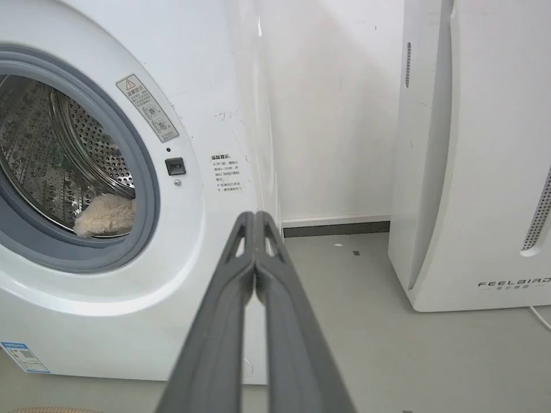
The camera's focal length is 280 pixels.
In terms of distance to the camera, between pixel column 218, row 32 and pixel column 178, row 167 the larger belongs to pixel column 178, row 167.
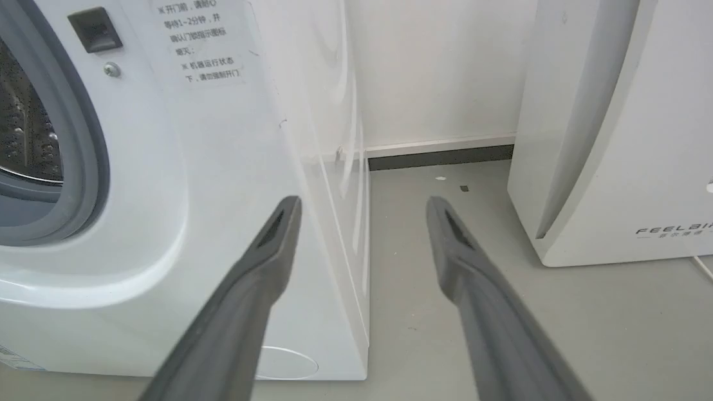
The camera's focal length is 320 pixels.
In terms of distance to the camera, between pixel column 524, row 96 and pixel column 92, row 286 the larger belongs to pixel column 524, row 96.
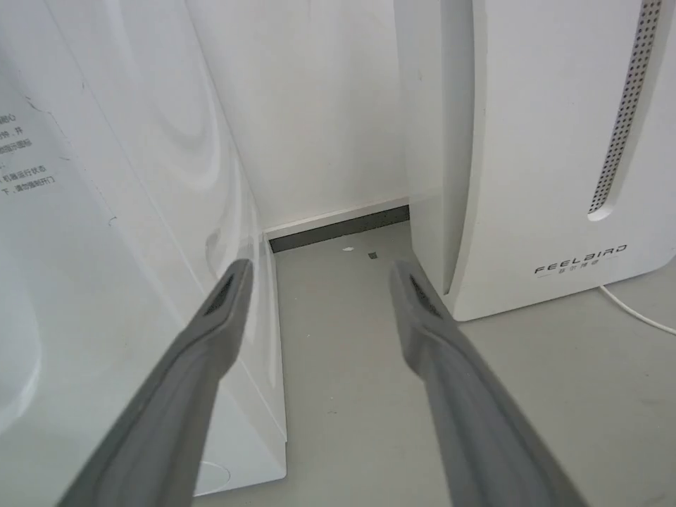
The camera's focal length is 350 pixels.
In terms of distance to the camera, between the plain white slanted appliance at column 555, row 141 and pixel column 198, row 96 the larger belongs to pixel column 198, row 96.
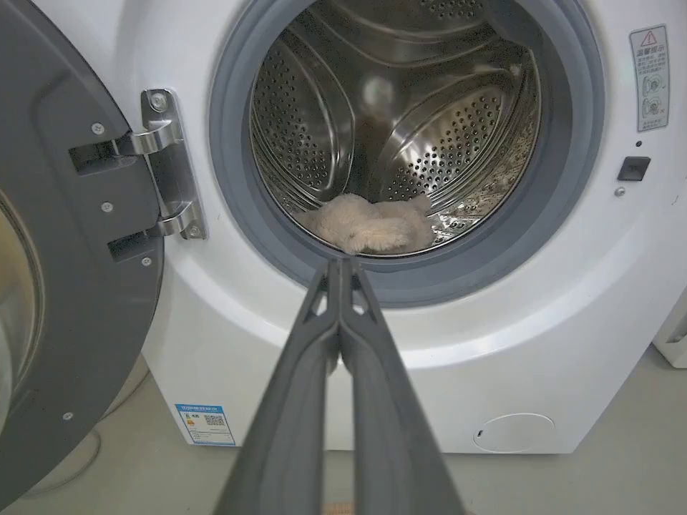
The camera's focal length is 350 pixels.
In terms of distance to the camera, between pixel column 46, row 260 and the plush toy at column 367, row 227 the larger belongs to the plush toy at column 367, row 227.
